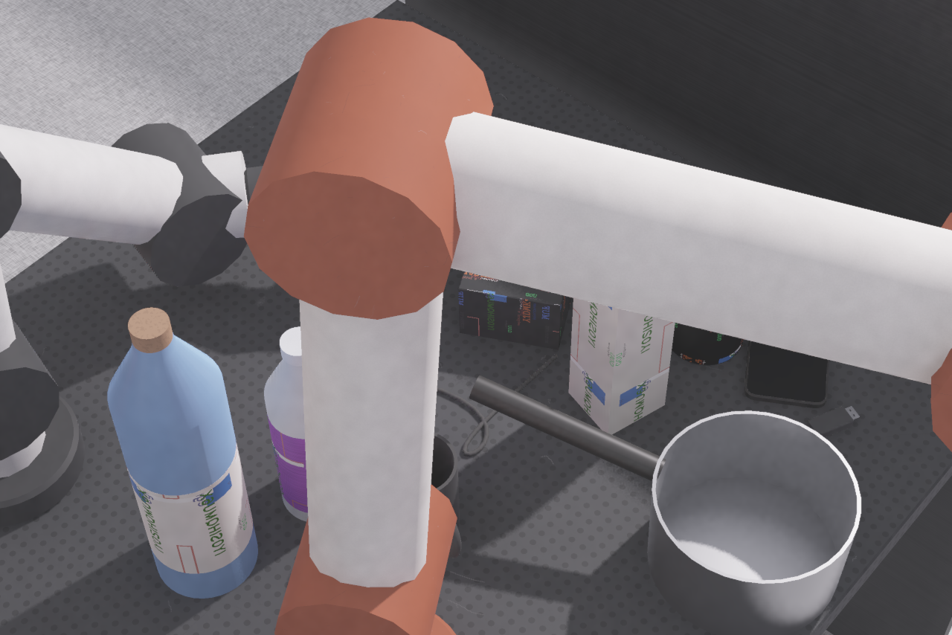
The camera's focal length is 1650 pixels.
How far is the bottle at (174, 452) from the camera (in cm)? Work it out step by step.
True span ~ 8.6 cm
Edge pixels: (126, 465), (235, 438)
Span in the image = sqrt((235 - 126)**2 + (465 - 438)**2) = 112 px
Depth = focal length * true span / span in the image = 1650 * 8.6 / 112 = 126.7 cm
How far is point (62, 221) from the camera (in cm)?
134.2
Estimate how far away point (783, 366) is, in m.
1.544
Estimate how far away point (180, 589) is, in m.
1.395
